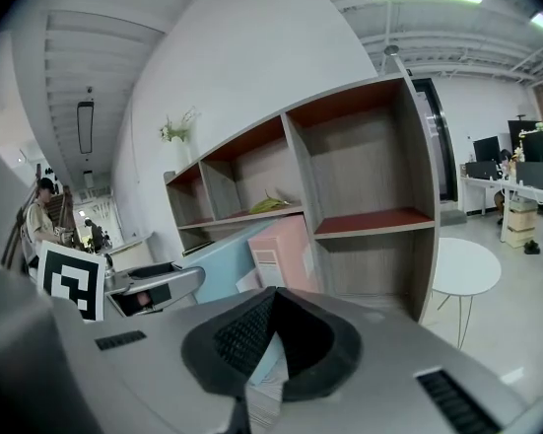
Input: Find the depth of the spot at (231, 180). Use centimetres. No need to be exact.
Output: 55
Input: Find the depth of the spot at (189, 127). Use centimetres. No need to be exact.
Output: 64
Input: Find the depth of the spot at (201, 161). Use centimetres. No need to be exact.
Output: 44
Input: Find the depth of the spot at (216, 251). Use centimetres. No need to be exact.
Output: 22
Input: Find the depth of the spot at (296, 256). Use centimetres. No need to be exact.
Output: 26
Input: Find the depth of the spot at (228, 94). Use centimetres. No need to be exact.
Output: 49
